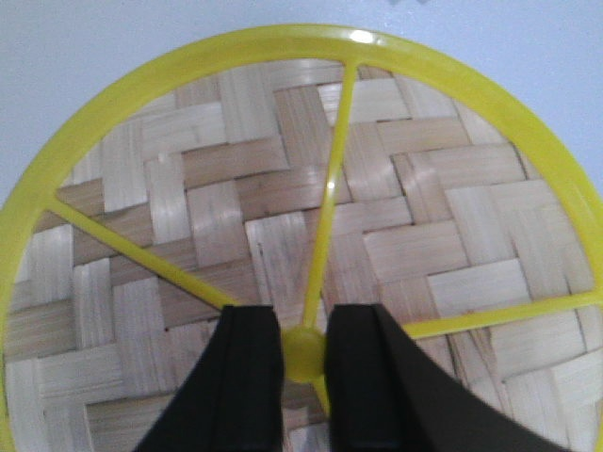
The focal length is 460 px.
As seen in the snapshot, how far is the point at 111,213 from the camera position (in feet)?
0.48

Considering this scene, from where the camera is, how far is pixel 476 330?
0.14 metres

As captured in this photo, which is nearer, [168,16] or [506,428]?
[506,428]

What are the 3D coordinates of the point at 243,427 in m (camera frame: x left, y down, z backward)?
(0.009, 0.034, -0.075)

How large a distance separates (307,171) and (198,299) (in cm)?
5.1

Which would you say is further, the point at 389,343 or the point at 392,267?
the point at 392,267

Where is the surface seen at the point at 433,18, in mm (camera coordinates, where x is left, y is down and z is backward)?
(-93, -136, -323)

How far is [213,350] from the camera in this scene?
9.4 centimetres

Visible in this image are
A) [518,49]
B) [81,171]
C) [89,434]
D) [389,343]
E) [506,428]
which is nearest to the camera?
[506,428]

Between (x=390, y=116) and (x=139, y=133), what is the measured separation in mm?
84

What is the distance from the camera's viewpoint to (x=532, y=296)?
143 mm

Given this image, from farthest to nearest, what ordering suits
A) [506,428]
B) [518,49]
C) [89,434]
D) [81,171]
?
[518,49] > [81,171] > [89,434] > [506,428]

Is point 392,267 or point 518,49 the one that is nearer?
point 392,267

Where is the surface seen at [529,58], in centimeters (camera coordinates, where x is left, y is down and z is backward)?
(-15.6, -10.6, -31.8)

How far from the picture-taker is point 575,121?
310 millimetres

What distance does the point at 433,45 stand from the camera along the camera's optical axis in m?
0.32

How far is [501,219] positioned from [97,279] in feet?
0.42

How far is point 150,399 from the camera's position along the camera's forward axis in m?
0.13

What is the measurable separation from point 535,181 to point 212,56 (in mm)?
117

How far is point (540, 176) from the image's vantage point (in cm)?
15.8

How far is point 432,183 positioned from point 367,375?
0.08m

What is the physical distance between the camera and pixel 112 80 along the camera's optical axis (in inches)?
12.32

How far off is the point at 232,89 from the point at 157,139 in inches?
1.19
